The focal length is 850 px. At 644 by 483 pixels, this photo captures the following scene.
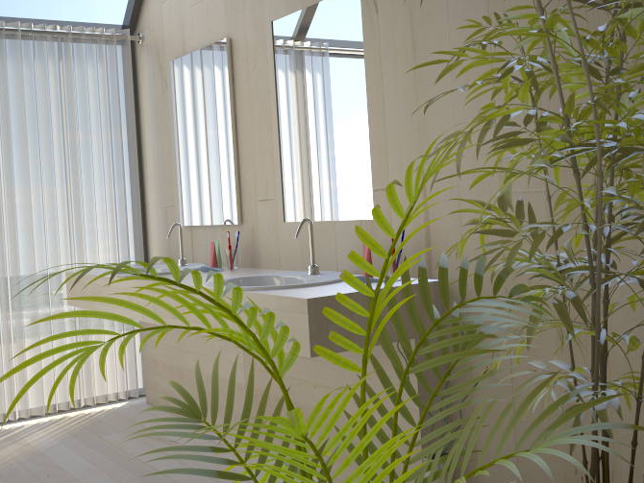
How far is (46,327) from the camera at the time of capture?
4577mm

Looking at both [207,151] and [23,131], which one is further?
[23,131]

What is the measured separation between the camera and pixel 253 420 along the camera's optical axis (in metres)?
3.74

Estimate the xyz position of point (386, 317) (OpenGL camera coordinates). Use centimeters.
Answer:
(10, -11, -125)

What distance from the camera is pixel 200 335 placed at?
4.14 meters

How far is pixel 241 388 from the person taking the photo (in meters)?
3.81

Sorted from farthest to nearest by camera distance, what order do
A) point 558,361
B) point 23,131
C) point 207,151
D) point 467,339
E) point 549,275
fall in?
point 23,131, point 207,151, point 558,361, point 549,275, point 467,339

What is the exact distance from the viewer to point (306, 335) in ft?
8.37

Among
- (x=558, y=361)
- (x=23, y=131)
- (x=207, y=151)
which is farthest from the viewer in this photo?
(x=23, y=131)

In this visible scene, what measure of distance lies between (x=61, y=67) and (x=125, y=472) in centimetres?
227

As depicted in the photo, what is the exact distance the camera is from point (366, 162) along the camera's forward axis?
123 inches

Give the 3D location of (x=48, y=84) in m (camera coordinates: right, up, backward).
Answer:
(-1.46, 0.84, -4.56)

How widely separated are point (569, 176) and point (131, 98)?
3098mm

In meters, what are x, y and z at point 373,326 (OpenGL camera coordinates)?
(0.07, -0.12, -1.22)

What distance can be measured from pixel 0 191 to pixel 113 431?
1359 mm

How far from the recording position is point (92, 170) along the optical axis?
4.68 meters

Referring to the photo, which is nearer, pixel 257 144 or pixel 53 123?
pixel 257 144

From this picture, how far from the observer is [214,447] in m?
1.34

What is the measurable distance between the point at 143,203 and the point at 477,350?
396 centimetres

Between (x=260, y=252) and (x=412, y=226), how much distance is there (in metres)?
1.11

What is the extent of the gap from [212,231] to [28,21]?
161 centimetres

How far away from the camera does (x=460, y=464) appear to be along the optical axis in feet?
4.04

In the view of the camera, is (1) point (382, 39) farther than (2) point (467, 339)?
Yes
